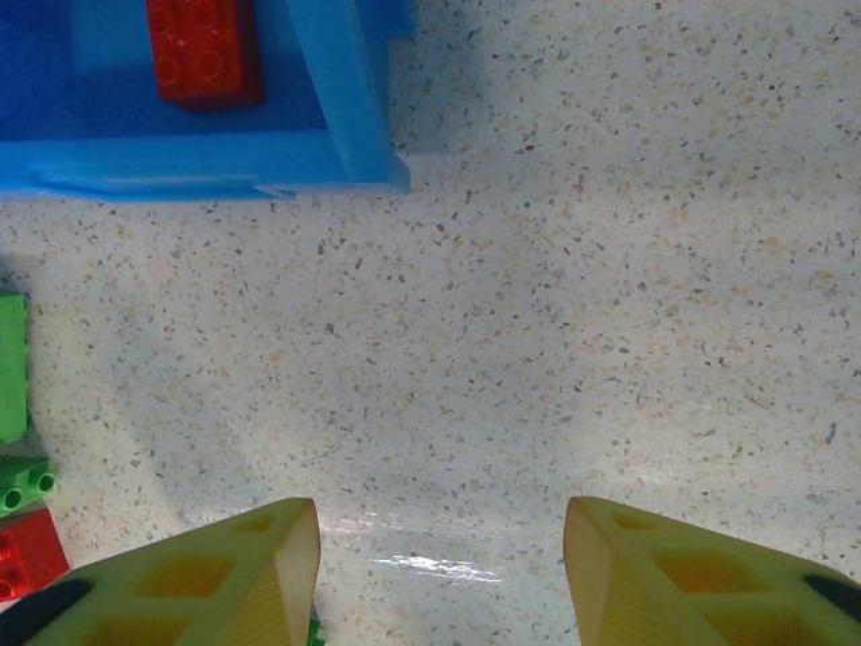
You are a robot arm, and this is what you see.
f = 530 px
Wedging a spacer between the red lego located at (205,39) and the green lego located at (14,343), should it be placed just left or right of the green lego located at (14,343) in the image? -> Right.
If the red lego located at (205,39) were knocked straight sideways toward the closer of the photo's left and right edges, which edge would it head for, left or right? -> Left.
